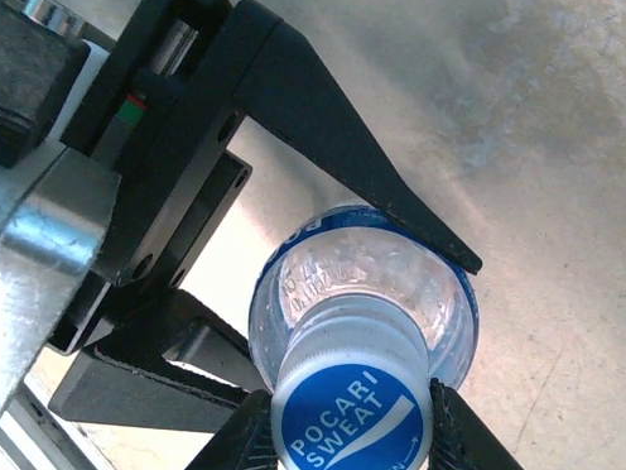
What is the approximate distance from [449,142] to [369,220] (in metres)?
0.127

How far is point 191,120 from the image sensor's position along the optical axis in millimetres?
116

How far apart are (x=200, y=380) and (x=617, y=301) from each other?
0.204m

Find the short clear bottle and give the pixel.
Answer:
[347, 276]

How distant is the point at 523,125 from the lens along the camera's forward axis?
0.232 m

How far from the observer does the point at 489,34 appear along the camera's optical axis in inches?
9.07

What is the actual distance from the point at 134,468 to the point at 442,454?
9.74 inches

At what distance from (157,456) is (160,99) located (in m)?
0.222

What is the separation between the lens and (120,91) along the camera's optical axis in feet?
0.387

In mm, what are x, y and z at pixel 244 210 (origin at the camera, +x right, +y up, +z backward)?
(-34, 12, -253)

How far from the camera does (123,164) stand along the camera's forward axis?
119mm

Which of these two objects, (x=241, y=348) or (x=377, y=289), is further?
(x=241, y=348)

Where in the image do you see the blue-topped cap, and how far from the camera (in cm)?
(351,440), 8.8 cm

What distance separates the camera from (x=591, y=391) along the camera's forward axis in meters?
0.237

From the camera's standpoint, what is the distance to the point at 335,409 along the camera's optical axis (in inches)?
3.44

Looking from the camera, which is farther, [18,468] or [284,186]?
[18,468]

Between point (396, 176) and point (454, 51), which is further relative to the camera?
point (454, 51)

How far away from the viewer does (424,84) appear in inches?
9.30

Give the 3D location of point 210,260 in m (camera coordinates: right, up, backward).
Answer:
(-0.052, -0.013, -0.258)
